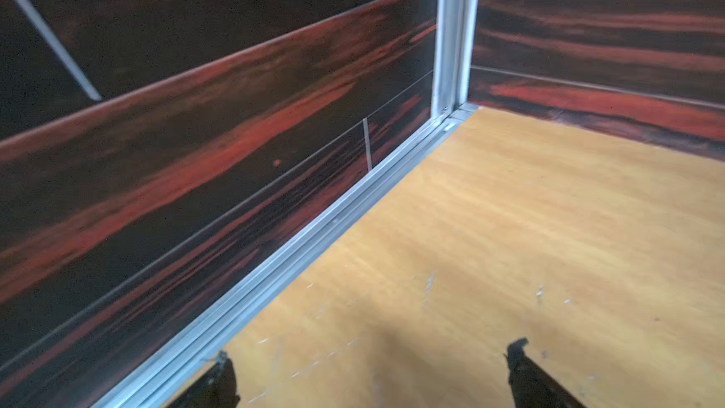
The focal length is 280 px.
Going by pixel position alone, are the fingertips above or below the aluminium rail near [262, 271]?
Below.

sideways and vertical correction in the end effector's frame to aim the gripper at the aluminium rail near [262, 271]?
Left: 10.8 cm / down: 9.1 cm.

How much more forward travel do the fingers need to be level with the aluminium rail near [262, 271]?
16.8 cm.

